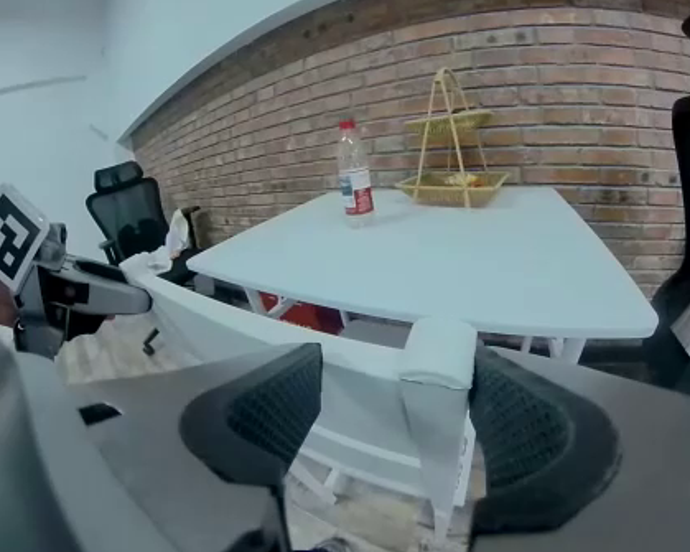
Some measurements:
So which is further, the point at (x=292, y=147) or the point at (x=374, y=142)?
Answer: point at (x=292, y=147)
So which is further, the point at (x=493, y=312) or the point at (x=295, y=178)?
Answer: point at (x=295, y=178)
So which is further, the point at (x=313, y=269) or the point at (x=188, y=48)?
Answer: point at (x=188, y=48)
From this vantage point, how far off is the point at (x=376, y=310)? I need it in cm. Digits only.
Answer: 29.4
